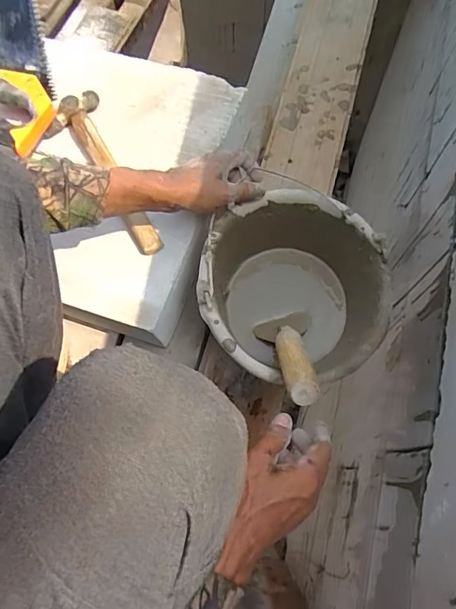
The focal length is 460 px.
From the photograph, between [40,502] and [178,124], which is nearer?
[40,502]

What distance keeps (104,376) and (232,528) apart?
21.1cm

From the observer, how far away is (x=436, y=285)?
0.78 meters

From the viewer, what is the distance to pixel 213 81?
0.69 m

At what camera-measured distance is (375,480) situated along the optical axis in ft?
2.79

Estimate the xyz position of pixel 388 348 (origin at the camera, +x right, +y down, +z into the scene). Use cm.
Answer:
(34.8, 9.6, 98.4)

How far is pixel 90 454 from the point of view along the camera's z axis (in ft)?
0.70

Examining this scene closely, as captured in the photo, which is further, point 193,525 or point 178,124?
point 178,124

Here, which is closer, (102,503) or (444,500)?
(102,503)

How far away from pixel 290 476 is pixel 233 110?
0.52 m

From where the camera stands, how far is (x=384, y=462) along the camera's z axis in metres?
0.83

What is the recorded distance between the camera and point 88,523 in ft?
0.70

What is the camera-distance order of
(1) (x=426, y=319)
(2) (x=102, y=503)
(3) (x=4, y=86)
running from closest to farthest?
(2) (x=102, y=503)
(3) (x=4, y=86)
(1) (x=426, y=319)

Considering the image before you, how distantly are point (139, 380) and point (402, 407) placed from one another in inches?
26.12

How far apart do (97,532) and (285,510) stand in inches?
8.49

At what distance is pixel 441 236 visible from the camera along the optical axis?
0.84 metres

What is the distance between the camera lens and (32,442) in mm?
229

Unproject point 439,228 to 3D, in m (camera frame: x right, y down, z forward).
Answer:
(0.394, -0.141, 0.846)

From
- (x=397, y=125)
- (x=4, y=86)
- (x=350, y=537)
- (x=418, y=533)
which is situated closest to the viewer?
(x=418, y=533)

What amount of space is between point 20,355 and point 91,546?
8.42 inches

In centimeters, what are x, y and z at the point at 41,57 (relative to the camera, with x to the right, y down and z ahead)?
(-28.5, -37.9, 71.4)

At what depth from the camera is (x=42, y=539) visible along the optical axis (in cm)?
22.0
